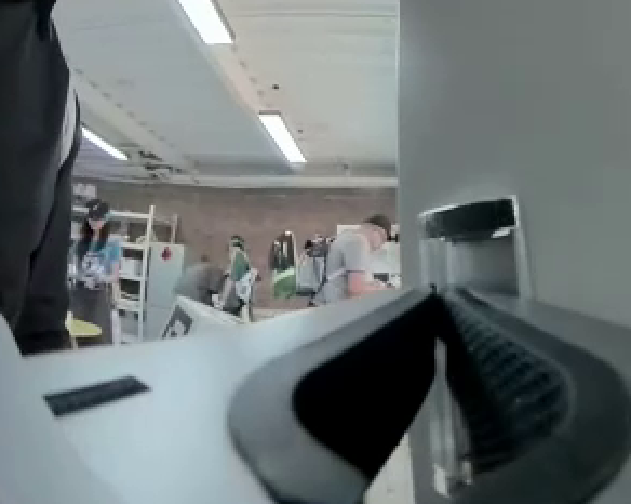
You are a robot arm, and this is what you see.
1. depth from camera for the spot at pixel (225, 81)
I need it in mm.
2681
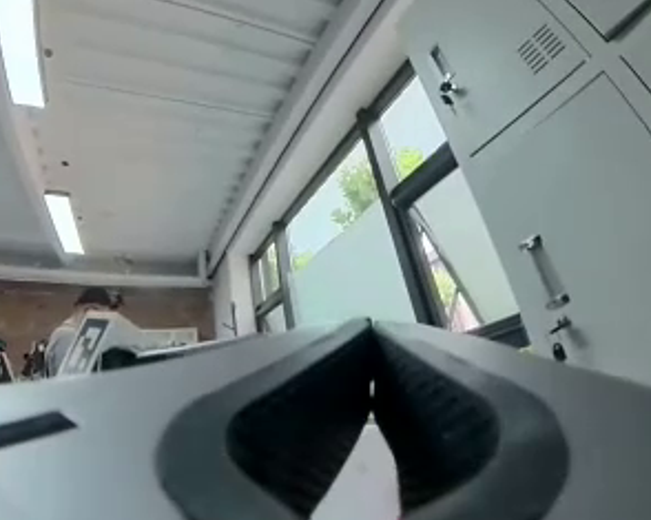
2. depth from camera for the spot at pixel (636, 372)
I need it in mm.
324
